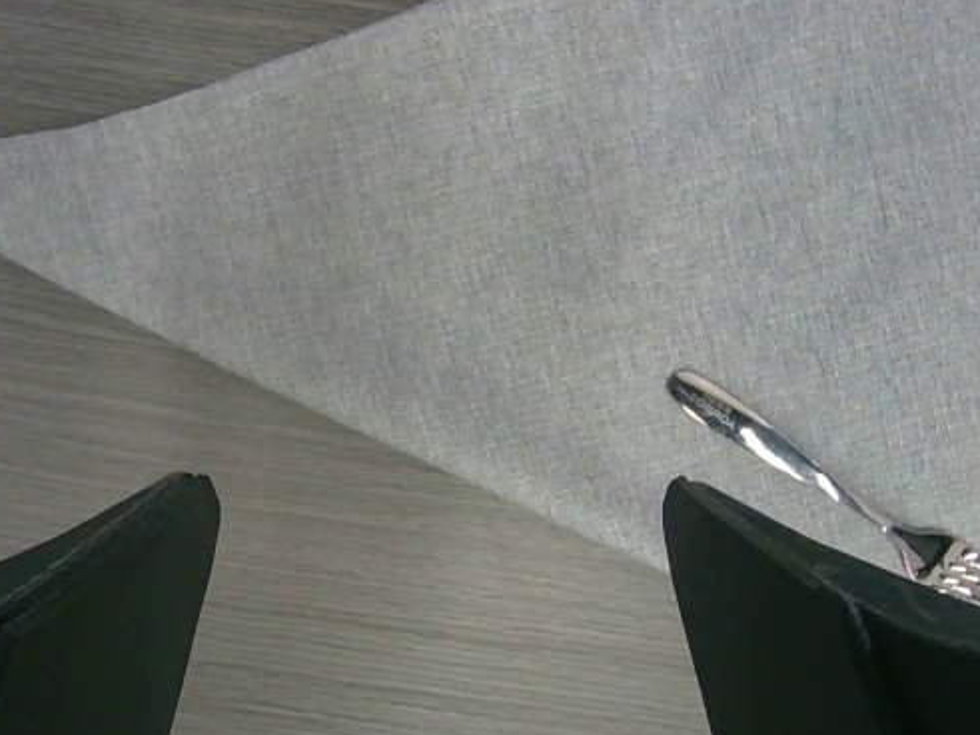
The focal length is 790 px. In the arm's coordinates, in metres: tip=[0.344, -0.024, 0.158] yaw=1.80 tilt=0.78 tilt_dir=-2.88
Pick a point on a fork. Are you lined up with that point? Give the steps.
Fork: at (937, 558)
Spot straight below the gripper: (456, 411)
Offset right in the image ≈ 0.179 m
Offset up in the image ≈ -0.055 m
Image right, in the arm's axes = (cos(yaw), sin(yaw)) = (cos(1.80), sin(1.80)) = (-0.227, 0.974)
Image up, in the arm's axes = (-sin(yaw), cos(yaw)) = (-0.974, -0.227)
Move = offset right × image right + offset up × image up = 0.179 × (-0.227, 0.974) + (-0.055) × (-0.974, -0.227) = (0.013, 0.187) m
New position = tip + move = (0.344, -0.024) + (0.013, 0.187) = (0.357, 0.163) m
Distance to move = √(0.013² + 0.187²) = 0.187 m
Lined up (within 0.02 m)? 0.187 ≥ 0.02, so no
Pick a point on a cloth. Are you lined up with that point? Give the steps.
Cloth: at (777, 154)
Spot straight below the gripper: (456, 411)
Offset right in the image ≈ 0.113 m
Offset up in the image ≈ 0.091 m
Image right, in the arm's axes = (cos(yaw), sin(yaw)) = (cos(1.80), sin(1.80)) = (-0.227, 0.974)
Image up, in the arm's axes = (-sin(yaw), cos(yaw)) = (-0.974, -0.227)
Move = offset right × image right + offset up × image up = 0.113 × (-0.227, 0.974) + 0.091 × (-0.974, -0.227) = (-0.114, 0.089) m
New position = tip + move = (0.344, -0.024) + (-0.114, 0.089) = (0.230, 0.065) m
Distance to move = √((-0.114)² + 0.089²) = 0.145 m
Lined up (within 0.02 m)? 0.145 ≥ 0.02, so no
